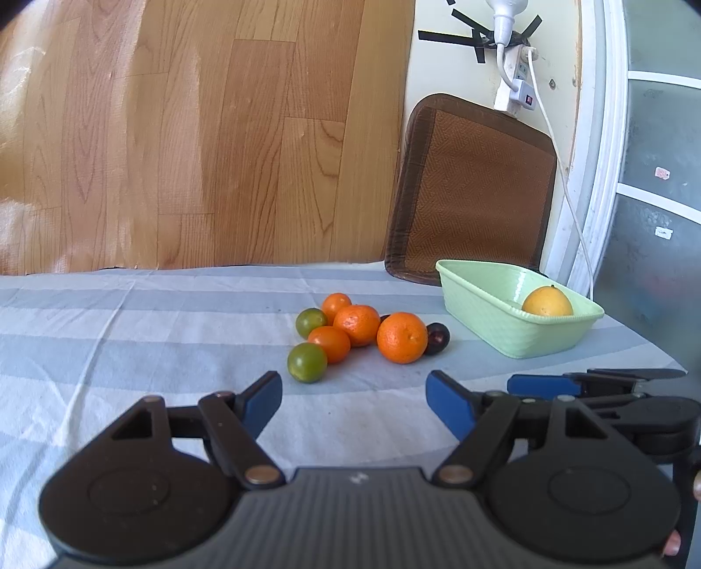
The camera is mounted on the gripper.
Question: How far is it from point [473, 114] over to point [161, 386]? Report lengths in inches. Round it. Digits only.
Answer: 22

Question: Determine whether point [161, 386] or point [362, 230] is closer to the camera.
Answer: point [161, 386]

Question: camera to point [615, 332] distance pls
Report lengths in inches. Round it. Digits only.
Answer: 15

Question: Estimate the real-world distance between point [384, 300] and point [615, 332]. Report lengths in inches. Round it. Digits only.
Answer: 15

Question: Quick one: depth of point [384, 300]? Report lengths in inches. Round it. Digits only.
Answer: 15

